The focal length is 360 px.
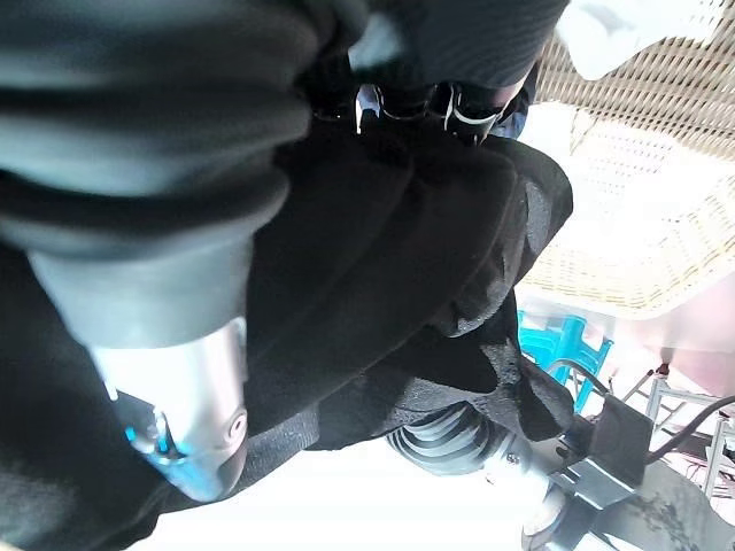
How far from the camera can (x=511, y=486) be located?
20.2 cm

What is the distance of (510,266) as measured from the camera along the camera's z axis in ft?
0.38

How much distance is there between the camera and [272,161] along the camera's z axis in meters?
0.10

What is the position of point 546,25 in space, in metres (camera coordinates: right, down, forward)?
(0.041, -0.055, 0.075)

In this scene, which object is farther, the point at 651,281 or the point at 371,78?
the point at 651,281

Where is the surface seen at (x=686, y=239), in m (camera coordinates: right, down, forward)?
(0.397, -0.062, 0.424)

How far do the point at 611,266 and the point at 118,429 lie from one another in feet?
1.96

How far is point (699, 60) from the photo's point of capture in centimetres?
29.7

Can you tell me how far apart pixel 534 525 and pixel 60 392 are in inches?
9.32

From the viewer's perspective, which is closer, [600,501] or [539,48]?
[539,48]

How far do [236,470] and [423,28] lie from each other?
11.2cm

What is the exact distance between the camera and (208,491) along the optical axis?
0.09 metres

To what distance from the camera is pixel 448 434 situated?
0.19 m

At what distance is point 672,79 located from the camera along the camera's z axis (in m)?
0.32

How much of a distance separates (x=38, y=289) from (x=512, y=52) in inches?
4.35

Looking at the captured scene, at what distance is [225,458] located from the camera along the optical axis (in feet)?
0.29

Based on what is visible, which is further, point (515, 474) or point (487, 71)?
point (515, 474)
